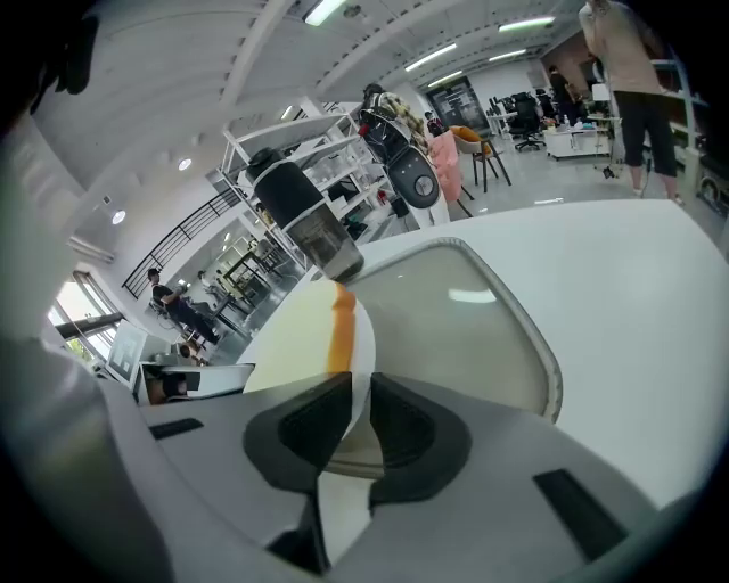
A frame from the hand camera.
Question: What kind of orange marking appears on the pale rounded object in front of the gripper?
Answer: Stripe

Question: Of the plate @ (x=360, y=353) and the spot at (x=279, y=196), is the latter farther from the camera?
Answer: yes

Question: Say the depth of the spot at (x=327, y=411). A rough figure will do.
Answer: around 8 centimetres

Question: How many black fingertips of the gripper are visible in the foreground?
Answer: Two black fingertips are visible.

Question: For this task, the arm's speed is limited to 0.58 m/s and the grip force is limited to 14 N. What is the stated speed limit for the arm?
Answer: 0.58 m/s

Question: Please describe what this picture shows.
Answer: A gripper is positioned at a white table holding a pale rounded object, a grey tray and a dark-topped container, with people and furniture in a large bright room behind.

